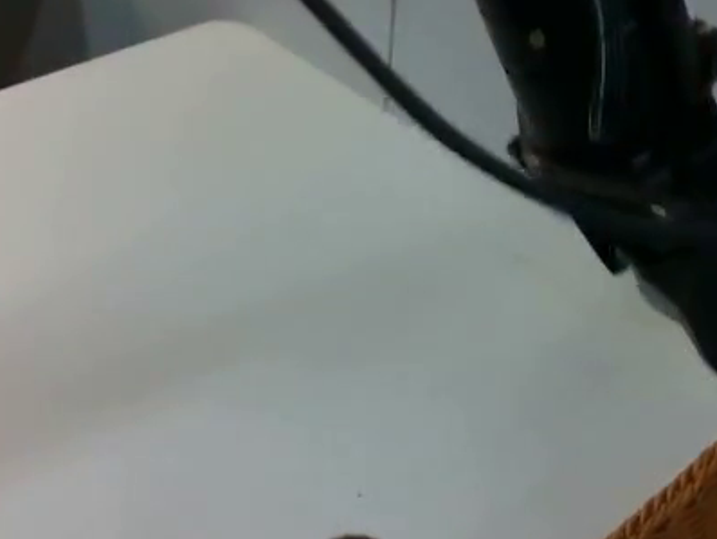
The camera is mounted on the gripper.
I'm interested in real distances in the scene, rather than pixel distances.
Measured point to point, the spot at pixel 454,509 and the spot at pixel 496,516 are 25 millimetres apart.
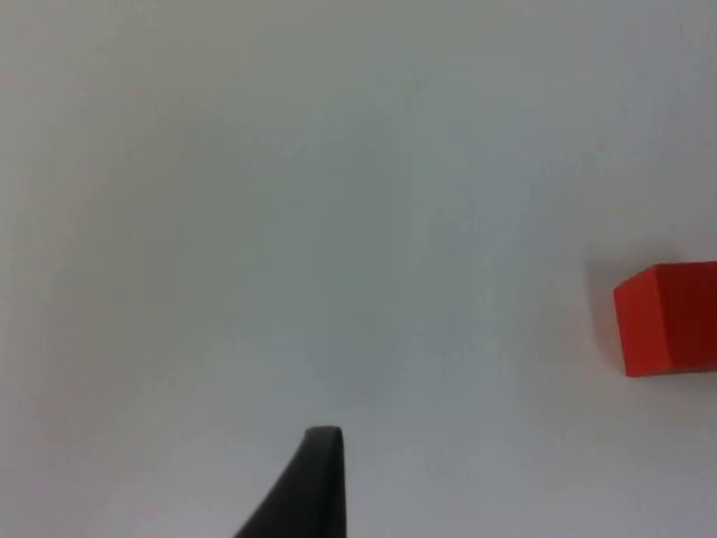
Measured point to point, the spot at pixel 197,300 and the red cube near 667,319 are 232 millimetres apart.
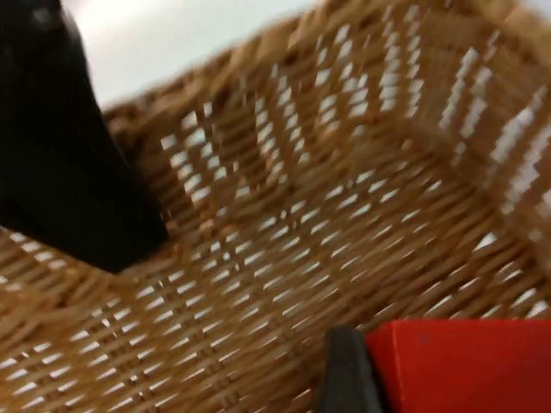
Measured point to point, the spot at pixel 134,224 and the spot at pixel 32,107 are 48 millimetres apart.
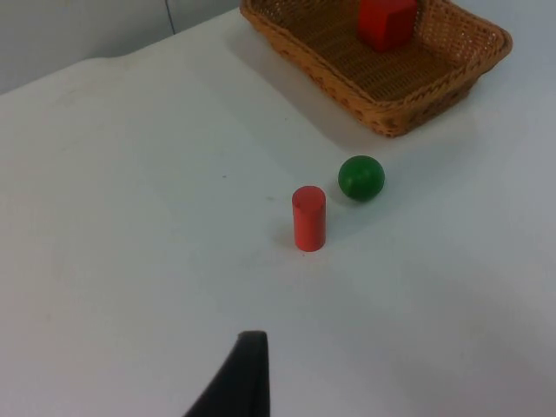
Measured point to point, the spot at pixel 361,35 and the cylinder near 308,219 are 326 millimetres apart.
